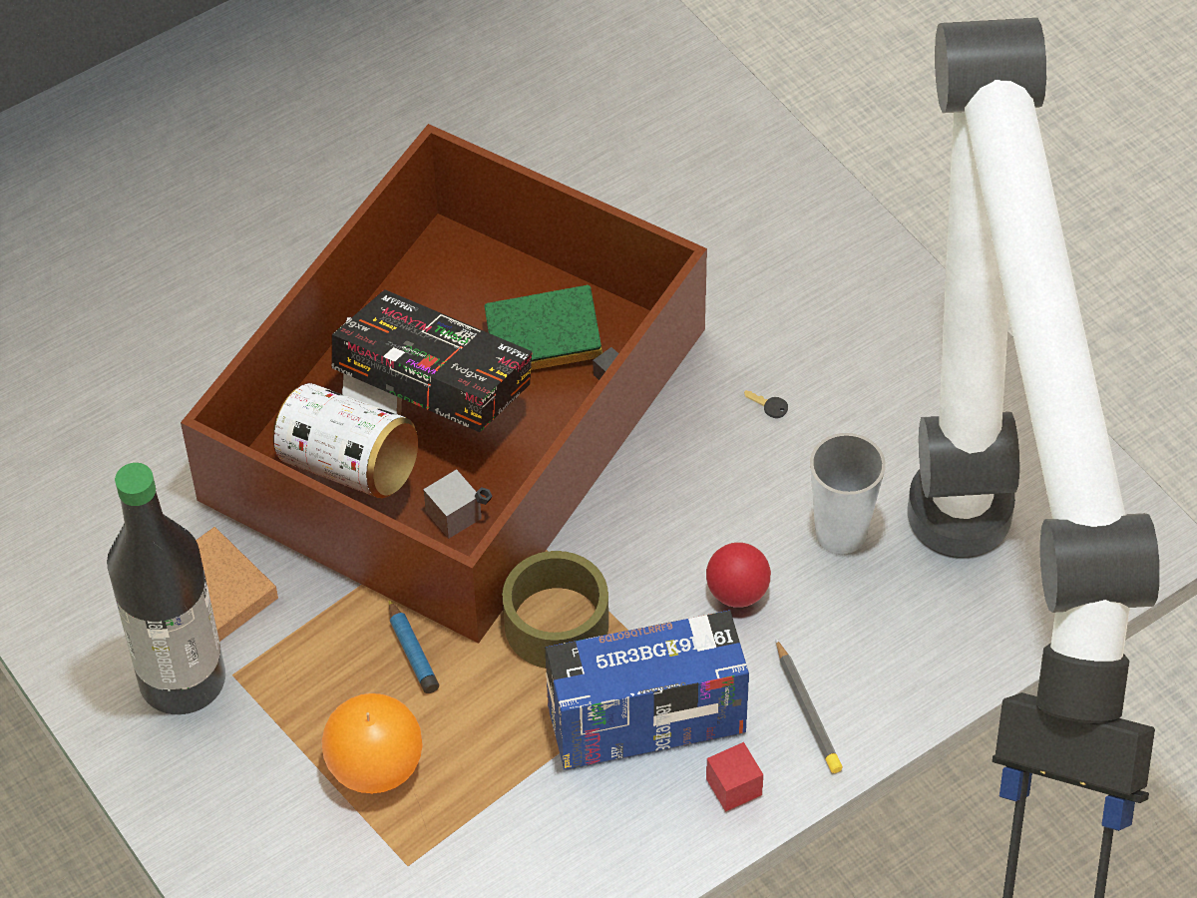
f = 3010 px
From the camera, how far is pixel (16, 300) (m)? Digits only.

2.85

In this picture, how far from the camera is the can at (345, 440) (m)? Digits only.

2.60

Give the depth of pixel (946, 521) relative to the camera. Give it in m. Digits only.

2.65

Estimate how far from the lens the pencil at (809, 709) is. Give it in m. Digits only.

2.57

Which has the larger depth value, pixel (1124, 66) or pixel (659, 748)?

pixel (1124, 66)

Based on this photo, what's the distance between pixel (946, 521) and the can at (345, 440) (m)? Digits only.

0.53

